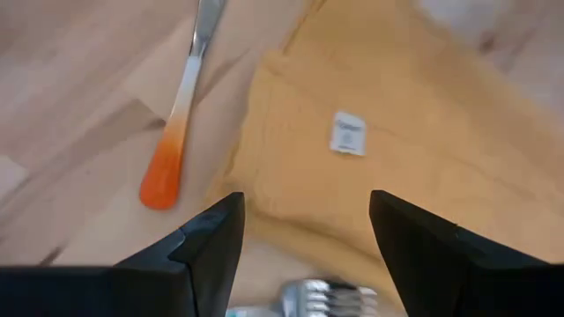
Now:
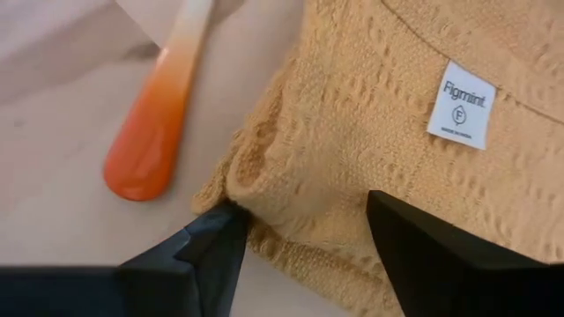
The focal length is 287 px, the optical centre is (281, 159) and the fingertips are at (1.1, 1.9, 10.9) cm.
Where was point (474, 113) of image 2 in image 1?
[355, 136]
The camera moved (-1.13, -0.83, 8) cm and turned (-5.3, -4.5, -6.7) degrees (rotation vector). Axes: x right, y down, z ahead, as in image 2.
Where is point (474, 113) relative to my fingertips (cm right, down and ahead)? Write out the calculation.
Same point in image 1: (355, 136)
Lens distortion: small
With the camera's turn undone = (355, 136) rotated by (5.3, 4.5, 6.7) degrees = (384, 119)
Shift in x = 384 - 474 = -90 px
Pixels from centre = 384 - 281 = 103 px
Depth = (focal length × move right - pixels from centre × move ahead) / shift = (287 × (-1.13) - 103 × 8) / (-90) = (-324.31 - 824) / (-90) = -1148.31 / (-90) = 12.8 cm
Right of the camera = (x - centre x) × depth / focal length = (474 - 281) × 12.8 / 287 = 8.6 cm
Down from the camera = (y - centre y) × depth / focal length = (113 - 159) × 12.8 / 287 = -2.1 cm
From the fingertips = (right, down, depth) - fingertips = (8.6, -2.1, 12.8) - (1.1, 1.9, 10.9) = (7.5, -4.0, 1.9) cm
Between the fingers? no
